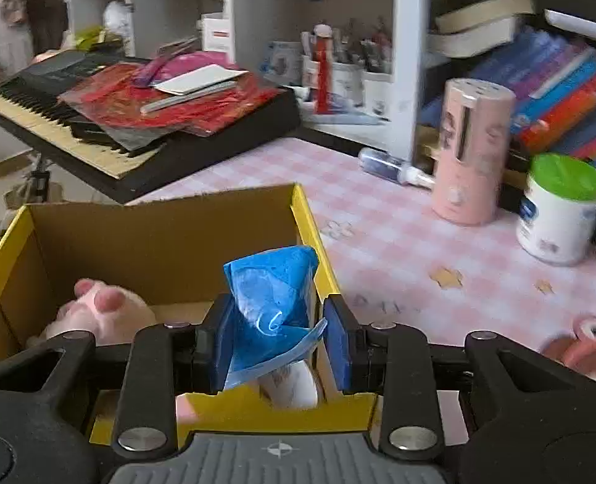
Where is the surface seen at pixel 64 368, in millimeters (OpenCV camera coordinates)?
(-41, 24, 73)

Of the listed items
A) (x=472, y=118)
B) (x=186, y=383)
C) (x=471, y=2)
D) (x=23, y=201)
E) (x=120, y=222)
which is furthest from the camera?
(x=23, y=201)

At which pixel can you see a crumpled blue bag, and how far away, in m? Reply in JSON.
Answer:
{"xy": [269, 311], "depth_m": 0.135}

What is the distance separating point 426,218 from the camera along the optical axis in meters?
0.55

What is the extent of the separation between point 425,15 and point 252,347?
0.54 meters

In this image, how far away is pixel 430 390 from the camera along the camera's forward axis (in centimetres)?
7.2

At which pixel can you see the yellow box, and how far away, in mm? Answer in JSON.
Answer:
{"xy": [164, 243], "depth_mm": 374}

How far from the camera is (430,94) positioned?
627 mm

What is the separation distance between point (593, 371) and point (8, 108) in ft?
3.97

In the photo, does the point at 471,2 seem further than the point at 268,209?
Yes

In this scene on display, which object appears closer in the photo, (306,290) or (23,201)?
(306,290)

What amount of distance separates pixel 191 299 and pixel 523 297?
0.32m

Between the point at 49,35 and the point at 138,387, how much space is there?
8.099ft

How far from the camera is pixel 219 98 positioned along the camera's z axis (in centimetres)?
71.8

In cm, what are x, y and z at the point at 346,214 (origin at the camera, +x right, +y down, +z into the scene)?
(5.8, -3.2, 55.4)

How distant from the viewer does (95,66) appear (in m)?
1.00

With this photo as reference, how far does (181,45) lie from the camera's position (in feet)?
3.62

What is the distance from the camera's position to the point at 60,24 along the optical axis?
5.908ft

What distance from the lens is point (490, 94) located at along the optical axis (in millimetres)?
458
